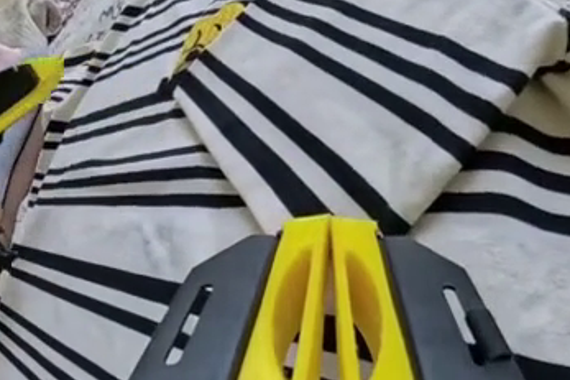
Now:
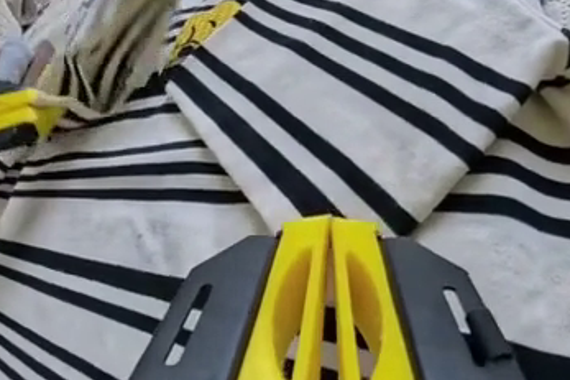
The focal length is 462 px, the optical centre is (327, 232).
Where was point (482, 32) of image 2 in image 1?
[476, 18]
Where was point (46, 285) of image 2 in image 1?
[62, 290]
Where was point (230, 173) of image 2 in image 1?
[230, 177]
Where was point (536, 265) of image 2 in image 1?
[536, 267]
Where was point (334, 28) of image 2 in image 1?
[331, 25]
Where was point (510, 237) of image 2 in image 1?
[507, 237]
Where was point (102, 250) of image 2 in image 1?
[113, 256]
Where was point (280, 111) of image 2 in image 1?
[277, 112]
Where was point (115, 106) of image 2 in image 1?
[127, 113]
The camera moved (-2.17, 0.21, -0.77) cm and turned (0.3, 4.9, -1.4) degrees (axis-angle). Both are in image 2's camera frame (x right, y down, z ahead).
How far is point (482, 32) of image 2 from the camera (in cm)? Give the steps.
Same point in image 1: (476, 18)
Lens distortion: too large to triangulate
Estimated depth ≈ 21.6 cm
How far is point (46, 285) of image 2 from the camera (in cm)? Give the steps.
Same point in image 1: (62, 290)
Lens distortion: too large to triangulate
Estimated depth ≈ 34.5 cm
